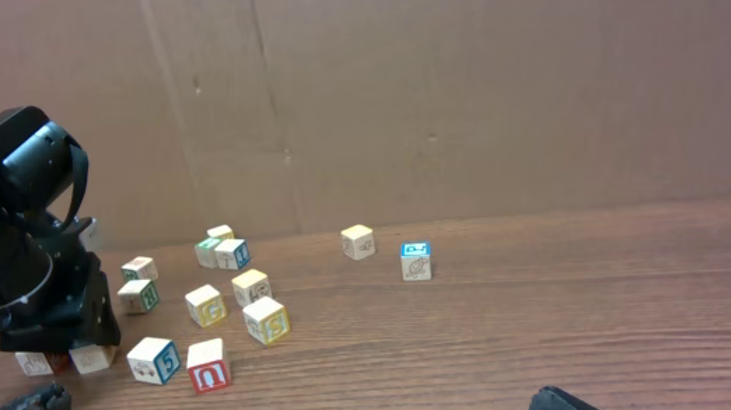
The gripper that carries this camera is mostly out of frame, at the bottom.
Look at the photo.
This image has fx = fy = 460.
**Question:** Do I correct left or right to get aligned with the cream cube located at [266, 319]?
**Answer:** left

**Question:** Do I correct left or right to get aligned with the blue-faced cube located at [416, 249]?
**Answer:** right

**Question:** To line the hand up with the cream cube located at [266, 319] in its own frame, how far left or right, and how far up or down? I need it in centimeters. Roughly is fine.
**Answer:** left by 4 cm / down by 17 cm

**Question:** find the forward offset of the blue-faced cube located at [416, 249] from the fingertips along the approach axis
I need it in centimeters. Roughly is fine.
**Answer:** approximately 36 cm

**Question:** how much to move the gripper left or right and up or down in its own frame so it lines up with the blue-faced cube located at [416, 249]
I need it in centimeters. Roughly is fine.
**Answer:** right by 11 cm / down by 14 cm

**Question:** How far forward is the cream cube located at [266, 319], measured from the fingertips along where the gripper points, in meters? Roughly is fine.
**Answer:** approximately 0.28 m

